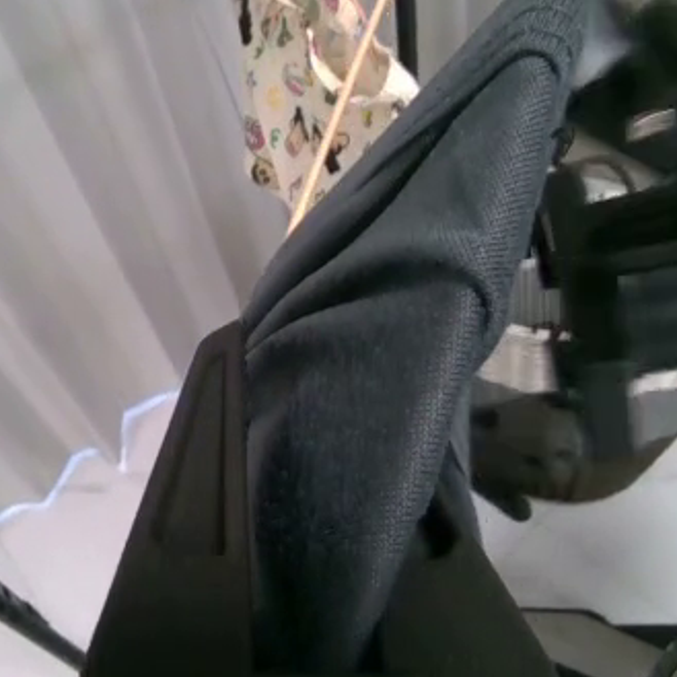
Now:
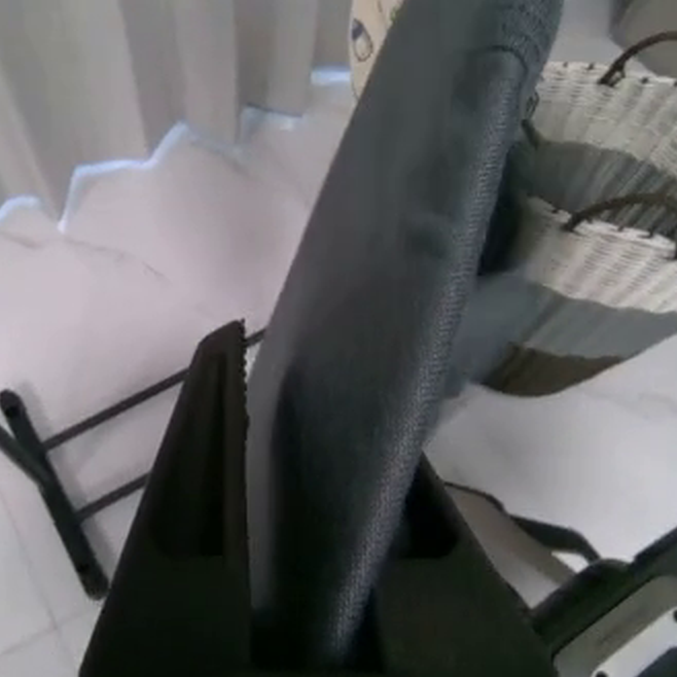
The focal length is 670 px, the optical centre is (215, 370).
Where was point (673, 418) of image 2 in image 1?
out of view
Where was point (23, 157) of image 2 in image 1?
[75, 417]
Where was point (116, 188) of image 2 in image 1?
[161, 418]
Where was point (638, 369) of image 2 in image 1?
out of view
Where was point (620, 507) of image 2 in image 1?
out of view
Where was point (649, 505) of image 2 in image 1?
out of view
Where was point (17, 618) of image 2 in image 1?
out of view
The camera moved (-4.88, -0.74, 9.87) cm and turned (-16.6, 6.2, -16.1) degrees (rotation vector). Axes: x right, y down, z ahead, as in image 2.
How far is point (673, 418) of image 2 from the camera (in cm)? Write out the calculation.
Match in image 1: out of view, so can't triangulate
Estimated depth ≈ 124.3 cm
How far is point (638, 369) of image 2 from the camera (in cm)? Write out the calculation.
Match in image 1: out of view, so can't triangulate
Estimated depth ≈ 128.0 cm
